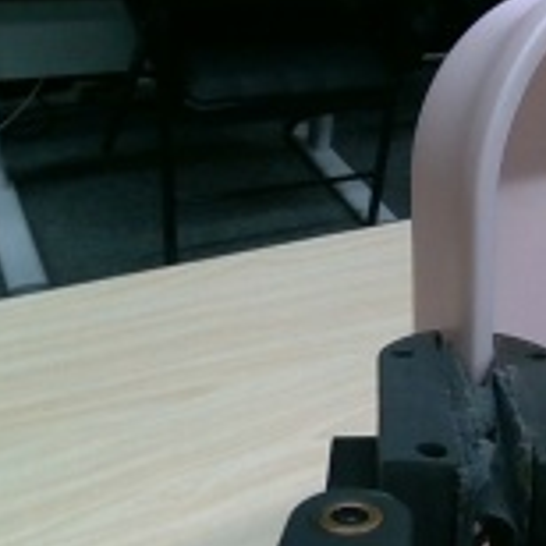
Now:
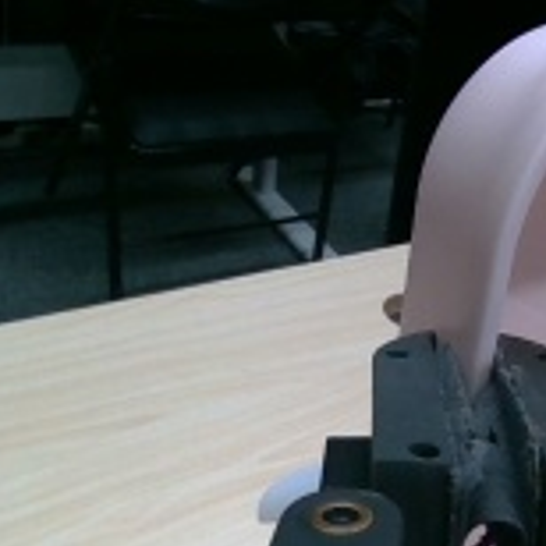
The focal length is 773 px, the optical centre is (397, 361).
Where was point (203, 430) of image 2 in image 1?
[257, 403]
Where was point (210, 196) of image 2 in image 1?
[266, 152]
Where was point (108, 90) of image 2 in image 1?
[163, 44]
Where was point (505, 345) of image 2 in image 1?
moved
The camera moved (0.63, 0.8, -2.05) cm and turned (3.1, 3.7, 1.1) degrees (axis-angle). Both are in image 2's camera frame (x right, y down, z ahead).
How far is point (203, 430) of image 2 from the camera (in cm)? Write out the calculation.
In image 1: (257, 403)
Lens distortion: small
Corrected for the turn = (257, 403) rotated by (-3.1, -3.7, -1.1) degrees = (205, 449)
Parallax in y = 449 - 430 = 19 px
Pixels from centre = 449 - 361 = 88 px
Depth = (focal length × move down - pixels from centre × move ahead) / parallax = (773 × 0.8 - 88 × (-2.05)) / 19 = (618.4 - (-180.4)) / 19 = 798.8 / 19 = 42.0 cm
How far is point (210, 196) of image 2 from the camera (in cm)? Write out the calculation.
In image 1: (266, 152)
Lens distortion: small
Corrected for the turn = (266, 152) rotated by (-3.1, -3.7, -1.1) degrees = (212, 197)
Parallax in x = 212 - 210 = 2 px, too small to triangulate
Depth by eye ≈ 198.6 cm
